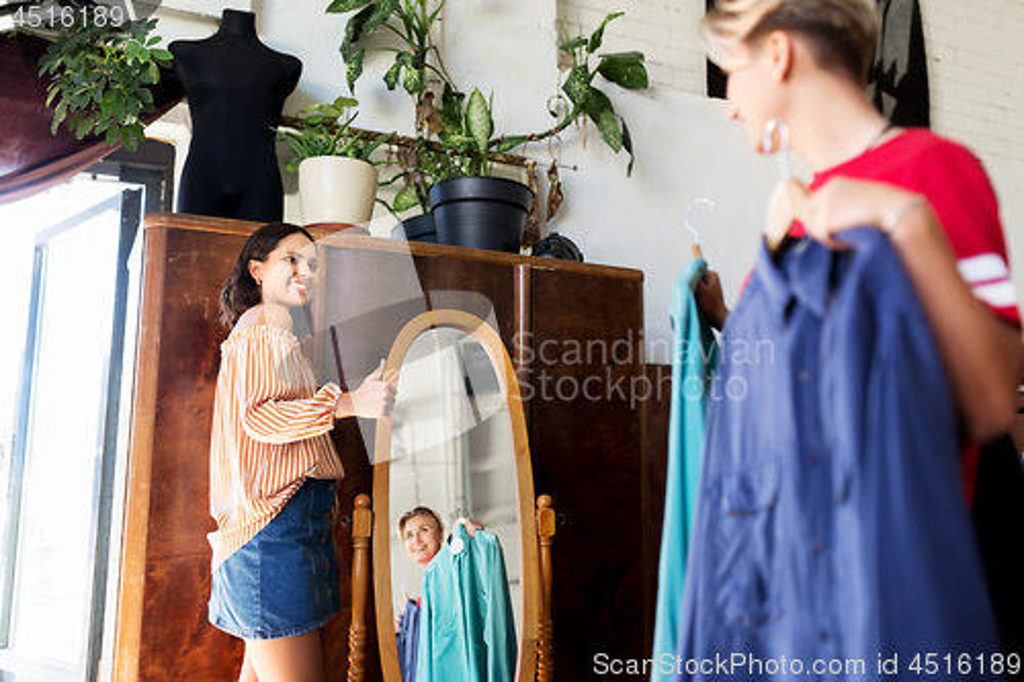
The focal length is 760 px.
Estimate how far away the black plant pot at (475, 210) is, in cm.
206.1
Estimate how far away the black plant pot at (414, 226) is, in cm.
223.6
